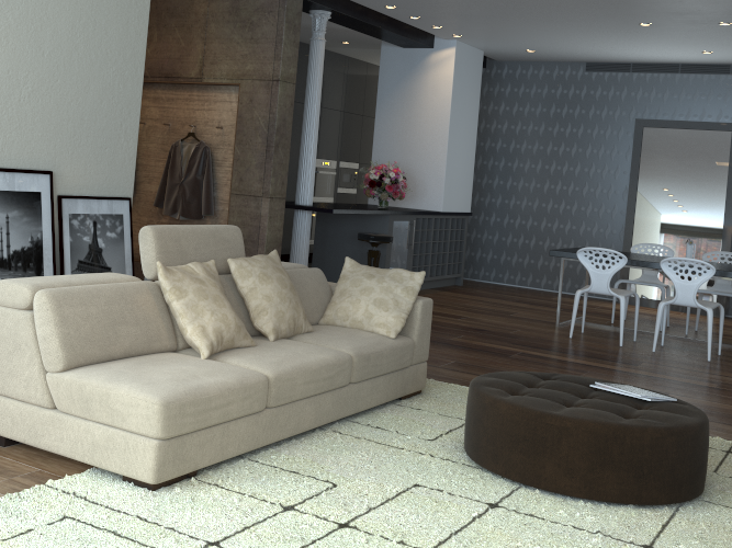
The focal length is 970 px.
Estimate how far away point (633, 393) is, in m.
4.551
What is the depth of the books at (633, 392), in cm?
457.7
